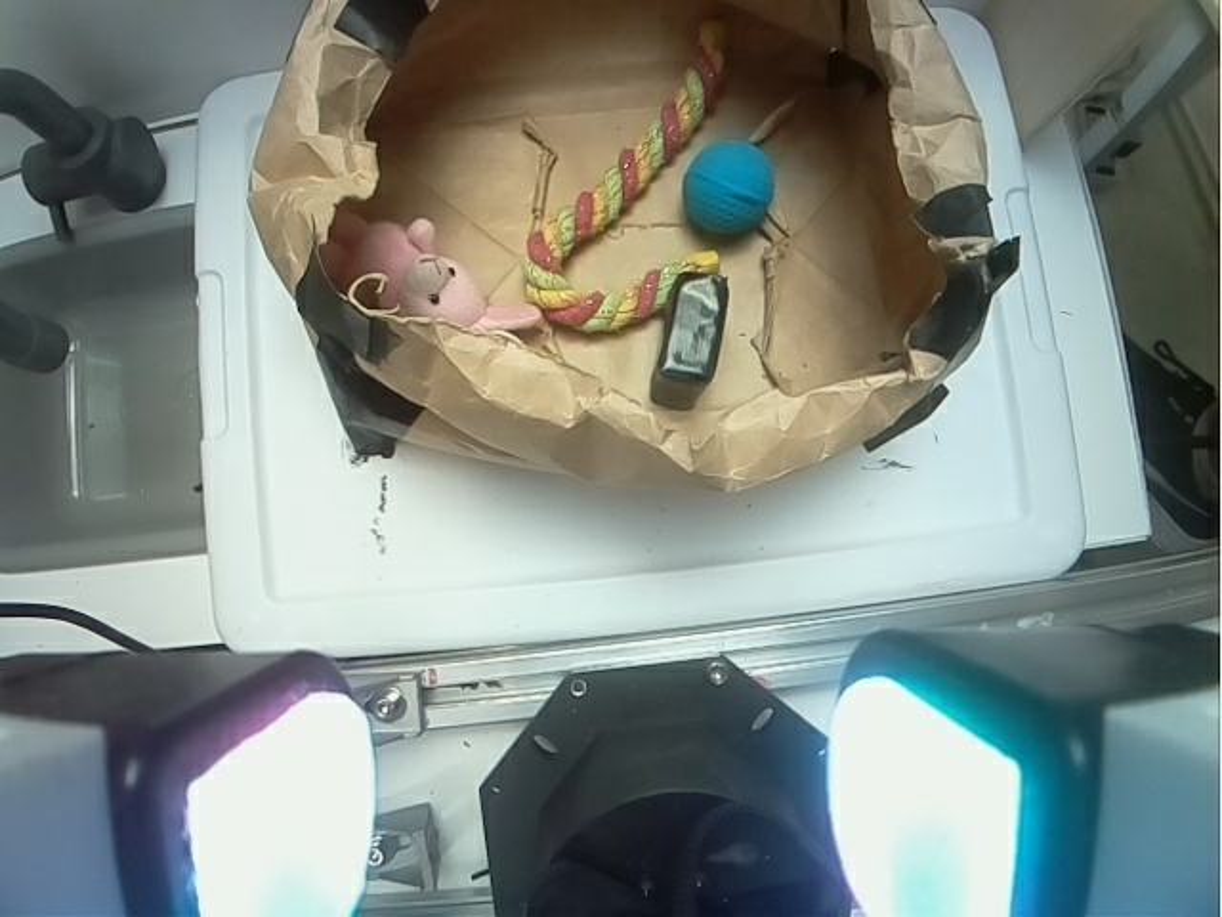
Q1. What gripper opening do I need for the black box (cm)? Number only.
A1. 2.3

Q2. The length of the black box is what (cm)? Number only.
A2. 5.9

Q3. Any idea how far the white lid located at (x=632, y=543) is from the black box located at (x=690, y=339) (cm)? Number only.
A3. 9.3

